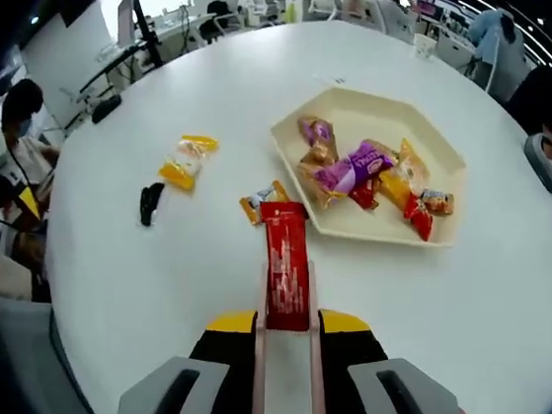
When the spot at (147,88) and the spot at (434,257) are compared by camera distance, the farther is the spot at (147,88).
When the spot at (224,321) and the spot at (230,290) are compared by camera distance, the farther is the spot at (230,290).
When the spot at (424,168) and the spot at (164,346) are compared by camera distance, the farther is the spot at (424,168).
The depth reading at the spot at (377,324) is 13.0 centimetres.
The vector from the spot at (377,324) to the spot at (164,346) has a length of 18.0 centimetres.
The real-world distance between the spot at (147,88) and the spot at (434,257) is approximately 62.0 centimetres.
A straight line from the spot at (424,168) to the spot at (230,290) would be 21.7 centimetres long.
